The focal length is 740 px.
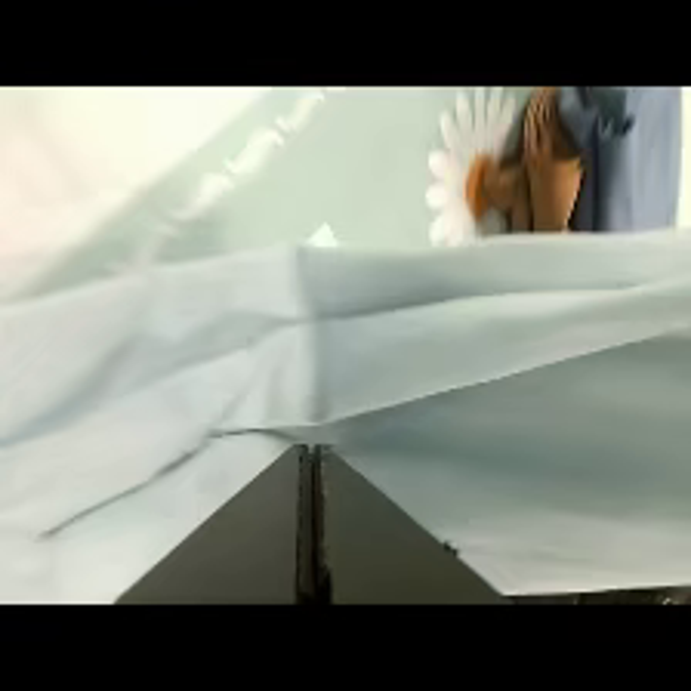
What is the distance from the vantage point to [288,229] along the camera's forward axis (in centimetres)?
35.6

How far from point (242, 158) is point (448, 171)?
0.16 metres

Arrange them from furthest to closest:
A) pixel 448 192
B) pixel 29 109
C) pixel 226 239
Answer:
pixel 448 192
pixel 226 239
pixel 29 109

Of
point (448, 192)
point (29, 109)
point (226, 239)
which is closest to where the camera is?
point (29, 109)

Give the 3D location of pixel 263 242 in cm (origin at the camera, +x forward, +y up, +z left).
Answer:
(34.6, 5.4, 2.7)

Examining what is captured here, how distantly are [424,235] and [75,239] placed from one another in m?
0.23

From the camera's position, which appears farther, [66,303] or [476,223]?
[476,223]

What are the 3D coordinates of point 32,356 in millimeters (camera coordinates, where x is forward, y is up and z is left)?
(273, 0, 107)

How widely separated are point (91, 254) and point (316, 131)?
0.429 ft

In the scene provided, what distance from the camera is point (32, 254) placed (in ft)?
0.87

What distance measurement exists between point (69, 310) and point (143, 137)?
7.2 centimetres

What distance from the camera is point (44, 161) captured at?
0.849 feet

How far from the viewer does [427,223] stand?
43.9cm

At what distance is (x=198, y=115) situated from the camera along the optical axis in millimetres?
302

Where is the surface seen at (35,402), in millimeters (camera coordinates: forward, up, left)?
(277, -17, 107)

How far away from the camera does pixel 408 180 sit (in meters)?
0.42

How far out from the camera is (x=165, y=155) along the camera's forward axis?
11.61 inches

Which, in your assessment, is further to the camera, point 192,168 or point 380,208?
point 380,208

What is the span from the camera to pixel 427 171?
16.83 inches

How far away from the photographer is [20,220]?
25.8 centimetres

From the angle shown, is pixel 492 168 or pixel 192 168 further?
pixel 492 168

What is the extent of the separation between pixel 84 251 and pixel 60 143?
4.0 centimetres

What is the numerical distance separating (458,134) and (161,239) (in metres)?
0.22
